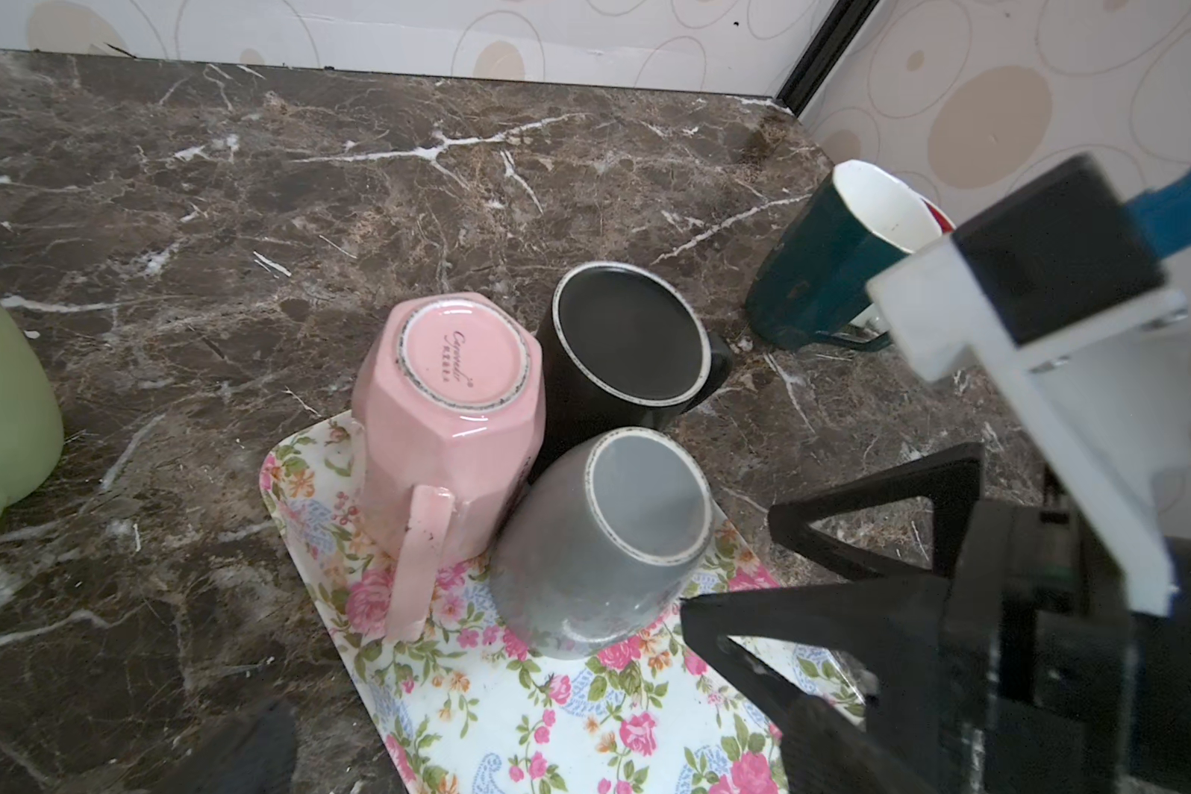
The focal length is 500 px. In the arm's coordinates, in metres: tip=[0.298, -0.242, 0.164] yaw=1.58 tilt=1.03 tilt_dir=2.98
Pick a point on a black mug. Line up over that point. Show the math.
Black mug: pixel (635, 362)
Spot straight below the gripper: (434, 752)
Gap right in the picture ≈ 0.063 m
Gap up in the picture ≈ 0.138 m
Picture right, in the arm's axes = (cos(yaw), sin(yaw)) = (cos(1.58), sin(1.58)) = (-0.009, 1.000)
Picture up, in the arm's axes = (-sin(yaw), cos(yaw)) = (-1.000, -0.009)
Move = gap right · picture right + gap up · picture up = 0.063 · (-0.009, 1.000) + 0.138 · (-1.000, -0.009) = (-0.139, 0.062) m
Goal = tip + move = (0.298, -0.242) + (-0.139, 0.062) = (0.159, -0.180) m
Distance to move = √((-0.139)² + 0.062²) = 0.152 m
Lined up to begin with (within 0.02 m)? 0.152 ≥ 0.02, so no
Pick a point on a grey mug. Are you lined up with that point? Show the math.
Grey mug: pixel (605, 536)
Spot straight below the gripper: (434, 752)
Gap right in the picture ≈ 0.041 m
Gap up in the picture ≈ 0.059 m
Picture right, in the arm's axes = (cos(yaw), sin(yaw)) = (cos(1.58), sin(1.58)) = (-0.009, 1.000)
Picture up, in the arm's axes = (-sin(yaw), cos(yaw)) = (-1.000, -0.009)
Move = gap right · picture right + gap up · picture up = 0.041 · (-0.009, 1.000) + 0.059 · (-1.000, -0.009) = (-0.059, 0.040) m
Goal = tip + move = (0.298, -0.242) + (-0.059, 0.040) = (0.239, -0.202) m
Distance to move = √((-0.059)² + 0.040²) = 0.071 m
Lined up (within 0.02 m)? 0.071 ≥ 0.02, so no
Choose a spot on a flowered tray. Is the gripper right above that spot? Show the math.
Flowered tray: pixel (595, 772)
Spot straight below the gripper: (434, 752)
Gap right in the picture ≈ 0.075 m
Gap up in the picture ≈ -0.008 m
Picture right, in the arm's axes = (cos(yaw), sin(yaw)) = (cos(1.58), sin(1.58)) = (-0.009, 1.000)
Picture up, in the arm's axes = (-sin(yaw), cos(yaw)) = (-1.000, -0.009)
Move = gap right · picture right + gap up · picture up = 0.075 · (-0.009, 1.000) + (-0.008) · (-1.000, -0.009) = (0.007, 0.075) m
Goal = tip + move = (0.298, -0.242) + (0.007, 0.075) = (0.305, -0.167) m
Distance to move = √(0.007² + 0.075²) = 0.075 m
Lined up (within 0.02 m)? 0.075 ≥ 0.02, so no
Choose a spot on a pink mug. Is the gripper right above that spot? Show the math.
Pink mug: pixel (446, 390)
Spot straight below the gripper: (434, 752)
Gap right in the picture ≈ -0.019 m (as if seen from straight overhead; perspective puts the point's pixel right of the landing spot)
Gap up in the picture ≈ 0.098 m
Picture right, in the arm's axes = (cos(yaw), sin(yaw)) = (cos(1.58), sin(1.58)) = (-0.009, 1.000)
Picture up, in the arm's axes = (-sin(yaw), cos(yaw)) = (-1.000, -0.009)
Move = gap right · picture right + gap up · picture up = -0.019 · (-0.009, 1.000) + 0.098 · (-1.000, -0.009) = (-0.098, -0.020) m
Goal = tip + move = (0.298, -0.242) + (-0.098, -0.020) = (0.200, -0.262) m
Distance to move = √((-0.098)² + (-0.020)²) = 0.100 m
Lined up (within 0.02 m)? 0.100 ≥ 0.02, so no
